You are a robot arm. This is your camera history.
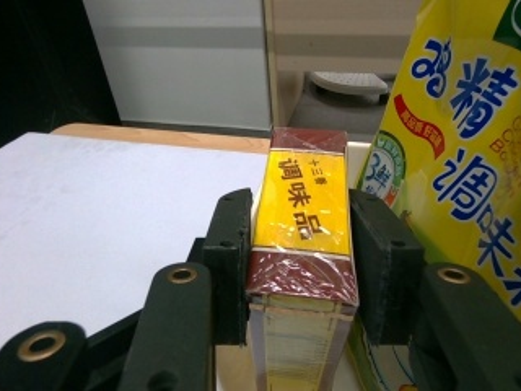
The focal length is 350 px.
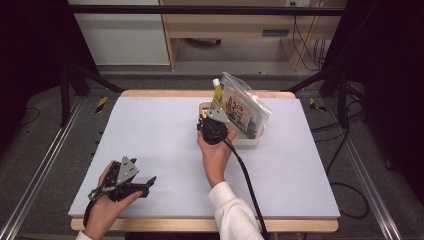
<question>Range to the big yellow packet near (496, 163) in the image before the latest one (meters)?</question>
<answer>0.09 m</answer>
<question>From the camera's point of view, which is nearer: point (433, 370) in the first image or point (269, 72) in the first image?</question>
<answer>point (433, 370) in the first image</answer>
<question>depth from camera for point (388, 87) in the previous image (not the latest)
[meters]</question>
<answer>1.68 m</answer>
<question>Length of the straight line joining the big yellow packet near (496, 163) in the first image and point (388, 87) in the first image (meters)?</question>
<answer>1.75 m</answer>
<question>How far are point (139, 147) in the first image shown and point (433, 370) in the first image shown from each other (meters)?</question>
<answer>0.37 m</answer>
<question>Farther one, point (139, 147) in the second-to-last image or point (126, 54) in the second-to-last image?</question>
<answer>point (126, 54) in the second-to-last image</answer>
